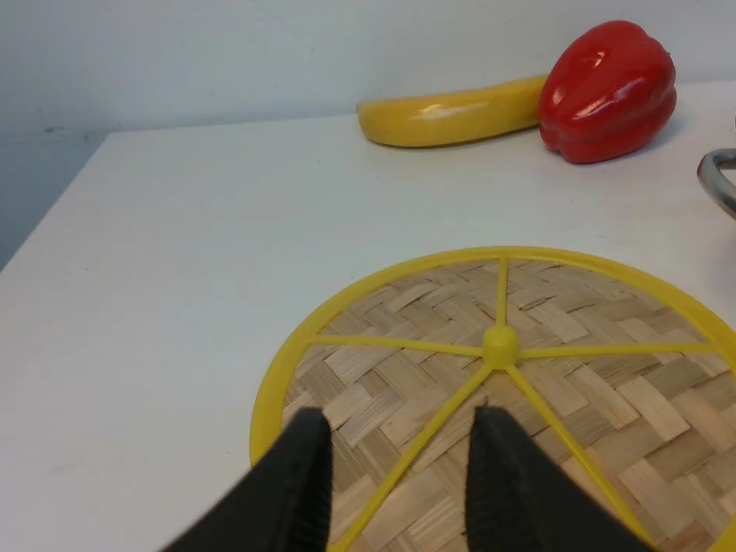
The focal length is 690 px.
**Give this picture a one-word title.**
Tabletop

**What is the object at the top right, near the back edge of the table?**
It is a shiny red bell pepper.

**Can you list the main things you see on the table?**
Woven disc, yellow fruit or vegetable, red pepper, metal object

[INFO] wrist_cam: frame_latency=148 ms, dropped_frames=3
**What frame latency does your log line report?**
The log line reports a frame latency of 148 ms.

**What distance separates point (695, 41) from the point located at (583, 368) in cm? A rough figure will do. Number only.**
36

